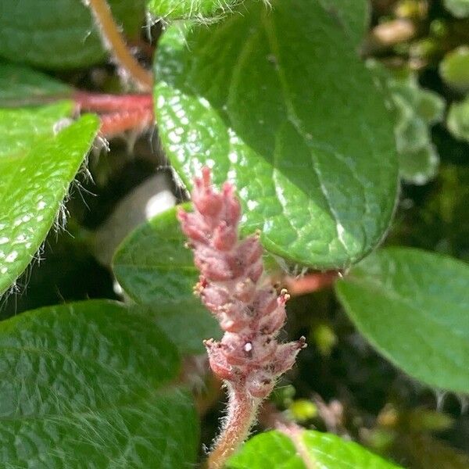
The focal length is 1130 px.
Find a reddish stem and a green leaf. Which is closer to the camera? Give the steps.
Reddish stem: pixel (111, 102), depth ≈ 15.1 cm
Green leaf: pixel (304, 452), depth ≈ 12.5 cm
Comparison: 12.5 < 15.1
Answer: green leaf
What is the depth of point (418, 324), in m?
0.142
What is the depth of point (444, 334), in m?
0.141
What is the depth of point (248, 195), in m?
0.124
